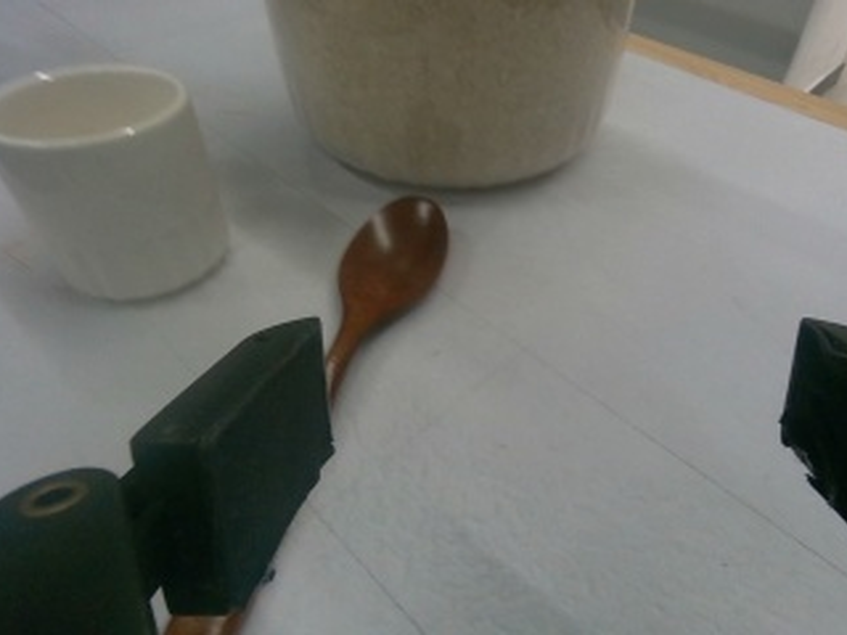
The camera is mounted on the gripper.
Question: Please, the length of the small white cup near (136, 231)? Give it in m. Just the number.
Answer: 0.087

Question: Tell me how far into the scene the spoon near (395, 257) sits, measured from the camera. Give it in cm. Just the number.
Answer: 23.5

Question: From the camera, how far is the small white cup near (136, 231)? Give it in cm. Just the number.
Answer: 19.9

